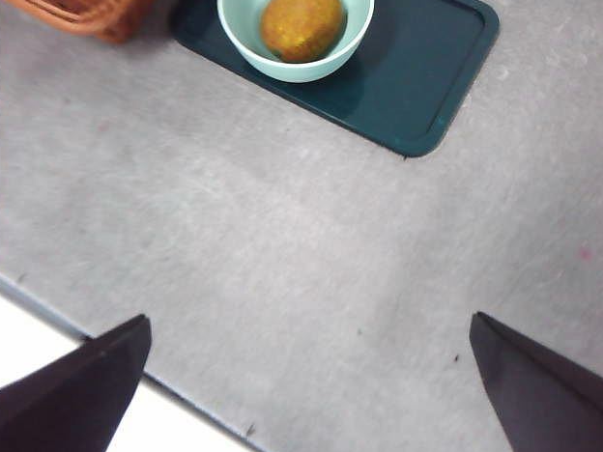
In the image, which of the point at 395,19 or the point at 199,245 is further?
the point at 395,19

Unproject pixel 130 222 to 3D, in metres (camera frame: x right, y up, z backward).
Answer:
(-0.141, 0.003, -0.364)

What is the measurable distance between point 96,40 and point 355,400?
0.386m

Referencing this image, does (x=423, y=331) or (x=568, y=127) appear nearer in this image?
(x=423, y=331)

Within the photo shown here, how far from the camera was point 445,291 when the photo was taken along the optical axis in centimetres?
34.0

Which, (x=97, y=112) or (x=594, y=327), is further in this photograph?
(x=97, y=112)

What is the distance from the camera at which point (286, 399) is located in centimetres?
32.6

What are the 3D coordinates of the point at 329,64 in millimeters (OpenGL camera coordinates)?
(21, 123, -331)

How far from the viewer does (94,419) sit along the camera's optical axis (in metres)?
0.098

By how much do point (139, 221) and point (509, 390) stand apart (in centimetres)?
32.2

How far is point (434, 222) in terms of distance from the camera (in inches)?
13.90

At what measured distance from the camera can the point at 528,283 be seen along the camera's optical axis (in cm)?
33.8

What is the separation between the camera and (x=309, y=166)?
1.213ft

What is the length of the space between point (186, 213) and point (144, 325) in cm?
25.0

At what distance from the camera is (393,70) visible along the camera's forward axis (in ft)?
1.256

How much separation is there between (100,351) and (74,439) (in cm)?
1.8

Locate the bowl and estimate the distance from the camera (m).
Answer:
(236, 36), 0.341 m

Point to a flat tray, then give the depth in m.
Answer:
[428, 79], 0.378 m

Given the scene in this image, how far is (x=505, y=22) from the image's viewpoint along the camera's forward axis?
1.290 ft
